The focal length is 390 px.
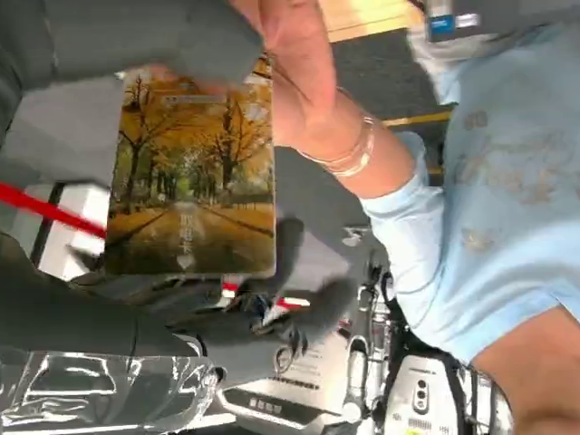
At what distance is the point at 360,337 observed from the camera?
186.7 centimetres

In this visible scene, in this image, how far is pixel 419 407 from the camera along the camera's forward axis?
1615 mm

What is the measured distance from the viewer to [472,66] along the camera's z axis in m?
0.618

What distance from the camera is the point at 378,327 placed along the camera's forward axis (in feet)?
6.059

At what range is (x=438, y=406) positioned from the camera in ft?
5.243

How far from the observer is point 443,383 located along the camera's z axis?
1.625 m

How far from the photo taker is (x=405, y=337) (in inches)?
70.10

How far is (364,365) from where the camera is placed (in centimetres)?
180.8

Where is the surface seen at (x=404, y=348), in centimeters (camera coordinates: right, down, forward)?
(49.9, 57.7, 176.2)

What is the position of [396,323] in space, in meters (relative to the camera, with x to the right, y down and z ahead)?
(0.477, 0.484, 1.817)

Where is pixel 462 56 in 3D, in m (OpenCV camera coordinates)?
(0.269, -0.253, 0.638)

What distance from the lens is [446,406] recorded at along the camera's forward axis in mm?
1590

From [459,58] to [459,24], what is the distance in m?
0.274
